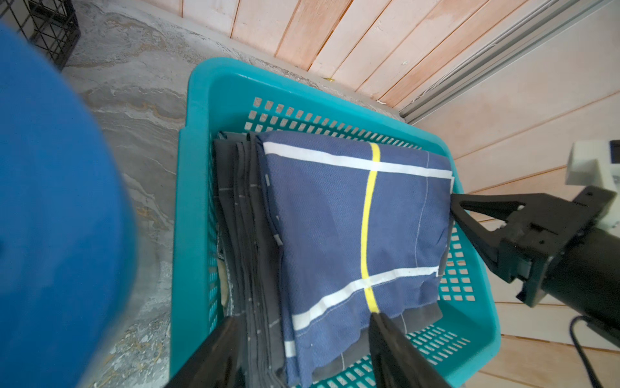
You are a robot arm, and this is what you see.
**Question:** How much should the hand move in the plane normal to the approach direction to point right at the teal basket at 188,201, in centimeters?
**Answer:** Left by 6.7 centimeters / up by 3.0 centimeters.

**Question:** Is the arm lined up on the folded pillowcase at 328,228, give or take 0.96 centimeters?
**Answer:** No.

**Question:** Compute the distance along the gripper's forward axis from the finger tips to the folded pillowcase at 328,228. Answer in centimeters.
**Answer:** Around 8.4 centimeters.

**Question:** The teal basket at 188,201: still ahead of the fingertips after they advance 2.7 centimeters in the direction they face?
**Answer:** Yes.

